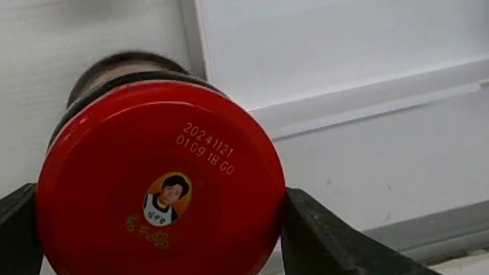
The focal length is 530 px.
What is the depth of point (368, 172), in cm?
30.9
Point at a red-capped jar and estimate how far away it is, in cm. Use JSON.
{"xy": [163, 191], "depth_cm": 13.1}
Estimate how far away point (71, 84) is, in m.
0.27
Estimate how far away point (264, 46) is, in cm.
27.6
